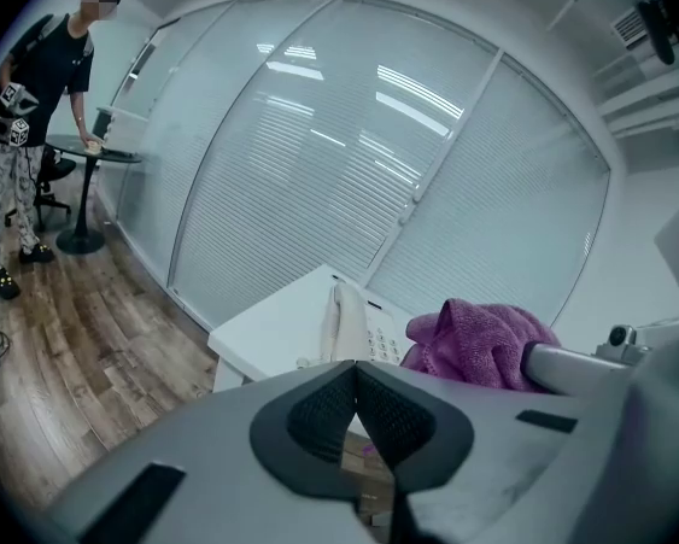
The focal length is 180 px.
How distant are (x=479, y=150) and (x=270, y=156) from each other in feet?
3.126

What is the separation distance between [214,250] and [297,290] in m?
0.764

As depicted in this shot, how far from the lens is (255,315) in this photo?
289 millimetres

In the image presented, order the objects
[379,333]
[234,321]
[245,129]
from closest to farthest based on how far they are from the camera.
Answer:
[234,321]
[379,333]
[245,129]

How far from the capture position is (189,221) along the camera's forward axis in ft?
2.991

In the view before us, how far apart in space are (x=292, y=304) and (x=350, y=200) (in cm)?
52.8

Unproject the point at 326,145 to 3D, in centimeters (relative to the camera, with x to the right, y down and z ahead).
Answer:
(-6.6, -54.9, 70.1)

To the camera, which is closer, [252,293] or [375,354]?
[375,354]

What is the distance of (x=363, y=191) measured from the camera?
0.712 metres

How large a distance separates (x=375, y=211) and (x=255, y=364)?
2.225ft

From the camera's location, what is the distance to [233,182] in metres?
0.812

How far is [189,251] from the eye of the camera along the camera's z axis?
3.123 feet

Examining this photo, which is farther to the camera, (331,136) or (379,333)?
(331,136)

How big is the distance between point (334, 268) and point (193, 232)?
0.872 meters

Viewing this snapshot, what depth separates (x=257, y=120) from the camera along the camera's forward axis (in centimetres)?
72.6

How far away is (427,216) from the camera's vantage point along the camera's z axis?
69.0cm

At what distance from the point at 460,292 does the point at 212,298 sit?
131.7 cm

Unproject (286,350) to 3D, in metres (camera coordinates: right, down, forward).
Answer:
(-0.079, 0.115, 0.255)

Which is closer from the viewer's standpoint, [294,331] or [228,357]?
[228,357]

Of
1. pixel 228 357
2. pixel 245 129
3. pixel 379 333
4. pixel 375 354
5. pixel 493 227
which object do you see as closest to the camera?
pixel 228 357

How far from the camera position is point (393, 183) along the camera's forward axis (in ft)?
2.244

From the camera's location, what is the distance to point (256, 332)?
0.258 m

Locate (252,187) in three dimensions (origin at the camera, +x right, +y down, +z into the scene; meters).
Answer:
(-0.421, -0.402, 0.798)
